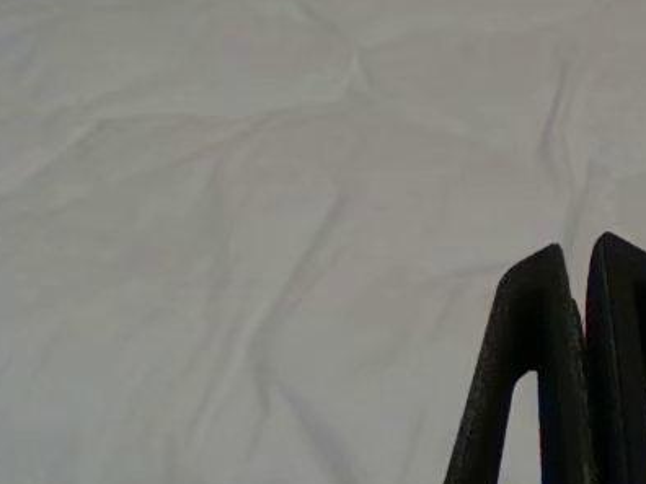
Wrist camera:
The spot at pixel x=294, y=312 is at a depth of 19.5 inches.
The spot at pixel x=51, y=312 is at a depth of 20.0 inches.
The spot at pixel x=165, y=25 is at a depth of 29.2 inches.
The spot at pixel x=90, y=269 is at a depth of 20.8 inches.
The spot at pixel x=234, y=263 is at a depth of 20.7 inches.
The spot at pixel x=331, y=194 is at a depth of 22.5 inches.
